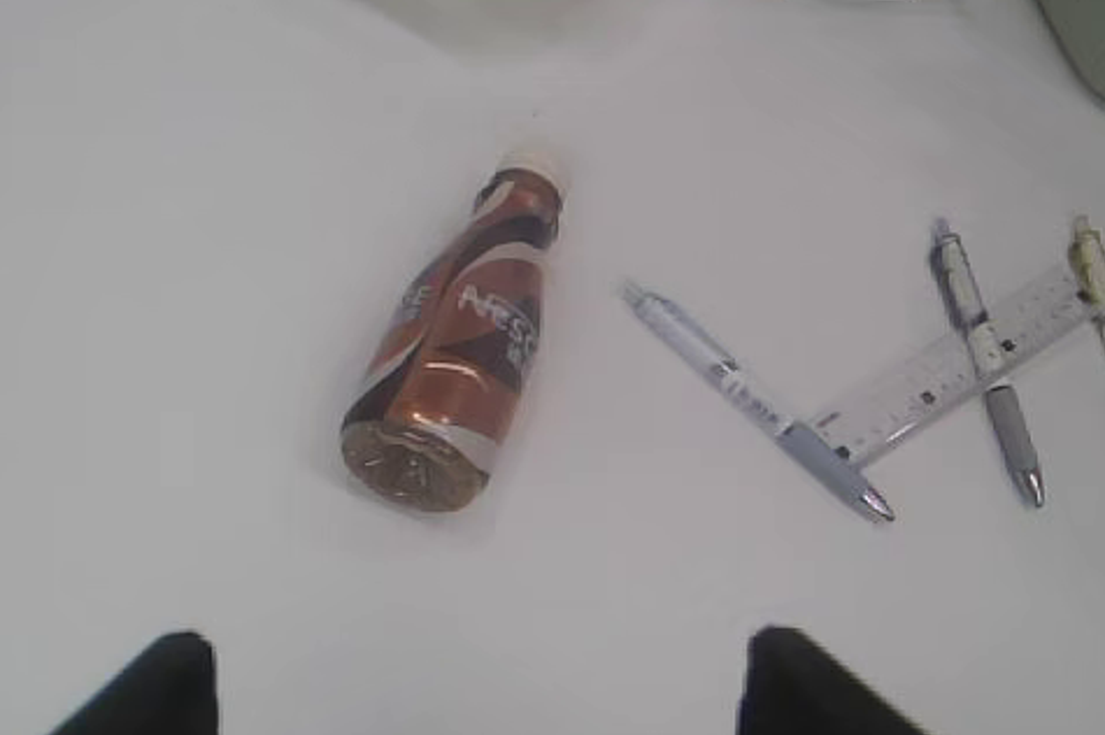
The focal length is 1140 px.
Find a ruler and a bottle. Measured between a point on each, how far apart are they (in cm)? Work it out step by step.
Ruler: at (873, 419), depth ≈ 49.8 cm
Bottle: at (424, 431), depth ≈ 39.6 cm
Gap in the image plane ≈ 19.2 cm
Depth gap = 49.8 − 39.6 = 10.2 cm
Total distance = √(gap in the image plane² + depth gap²) = √(19.2² + 10.2²) = 21.7 cm
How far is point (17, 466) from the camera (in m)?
0.42
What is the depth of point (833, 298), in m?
0.53
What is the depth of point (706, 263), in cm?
52.5
